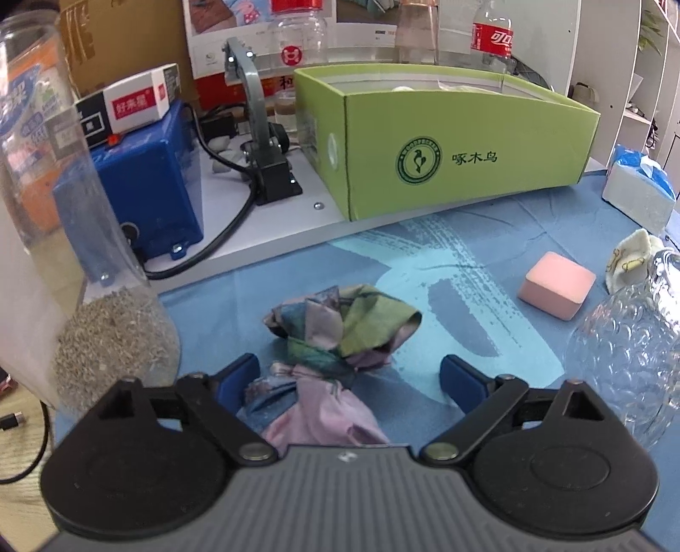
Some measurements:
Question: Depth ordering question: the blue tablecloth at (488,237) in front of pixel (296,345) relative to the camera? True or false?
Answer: False

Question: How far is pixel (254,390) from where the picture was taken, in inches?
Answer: 4.9 inches

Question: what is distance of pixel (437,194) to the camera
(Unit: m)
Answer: 0.223 metres

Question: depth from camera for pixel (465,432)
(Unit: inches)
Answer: 2.6 inches

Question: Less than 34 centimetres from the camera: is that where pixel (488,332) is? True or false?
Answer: True

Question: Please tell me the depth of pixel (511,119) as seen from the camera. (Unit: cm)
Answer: 19.3 centimetres

